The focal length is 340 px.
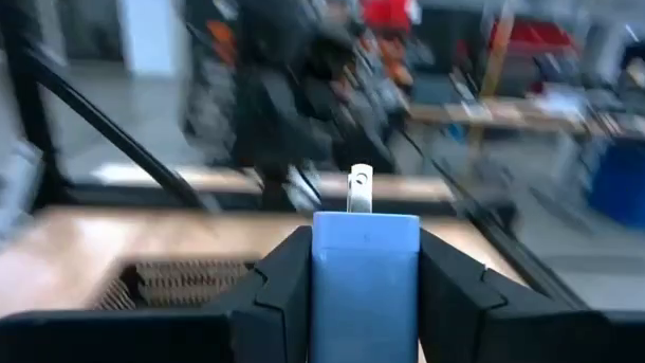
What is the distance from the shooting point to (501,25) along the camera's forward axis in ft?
10.546

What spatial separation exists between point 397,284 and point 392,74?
7.051 ft

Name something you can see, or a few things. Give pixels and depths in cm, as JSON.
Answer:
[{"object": "block", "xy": [364, 279], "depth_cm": 8.5}]

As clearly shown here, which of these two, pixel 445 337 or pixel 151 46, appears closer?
pixel 445 337

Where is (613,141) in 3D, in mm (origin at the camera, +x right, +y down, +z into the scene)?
(2121, -293, 2445)

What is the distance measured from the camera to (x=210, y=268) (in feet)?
1.238

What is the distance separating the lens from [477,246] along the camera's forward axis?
0.541m

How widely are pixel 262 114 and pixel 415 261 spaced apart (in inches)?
6.78

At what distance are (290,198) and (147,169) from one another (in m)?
0.230

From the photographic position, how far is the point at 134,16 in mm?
4417

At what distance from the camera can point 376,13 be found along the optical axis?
192.2cm

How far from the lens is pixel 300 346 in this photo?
0.263ft

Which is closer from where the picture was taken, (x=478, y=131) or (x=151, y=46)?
(x=478, y=131)

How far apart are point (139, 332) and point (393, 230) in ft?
0.211

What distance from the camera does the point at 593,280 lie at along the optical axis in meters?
1.851

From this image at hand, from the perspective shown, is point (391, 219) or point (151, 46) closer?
point (391, 219)

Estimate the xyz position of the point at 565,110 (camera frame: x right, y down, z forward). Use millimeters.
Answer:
(1665, -486, 2309)

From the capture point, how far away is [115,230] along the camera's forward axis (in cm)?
50.1
